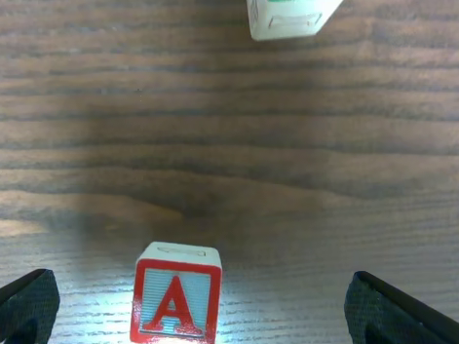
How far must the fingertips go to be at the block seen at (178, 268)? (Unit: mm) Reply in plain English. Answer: The block seen at (178, 268) lies roughly 15 mm from the fingertips.
